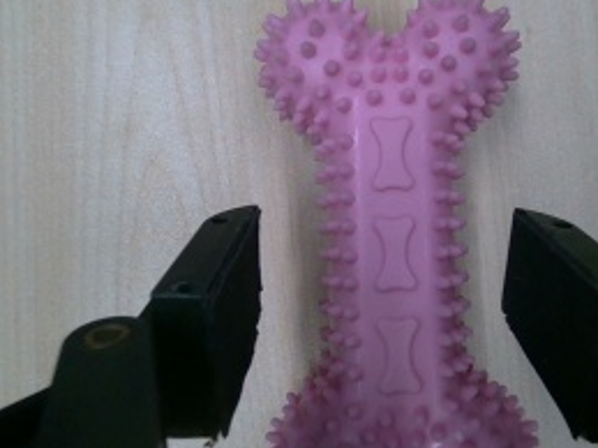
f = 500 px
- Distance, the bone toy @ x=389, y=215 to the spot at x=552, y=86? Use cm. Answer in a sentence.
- They're about 6 cm apart.
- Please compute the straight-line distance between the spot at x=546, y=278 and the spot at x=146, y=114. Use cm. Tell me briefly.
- About 11 cm.
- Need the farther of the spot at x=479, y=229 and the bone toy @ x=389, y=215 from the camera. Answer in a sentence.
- The farther one is the spot at x=479, y=229.
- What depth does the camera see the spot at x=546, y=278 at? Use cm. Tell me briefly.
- Depth: 8 cm.
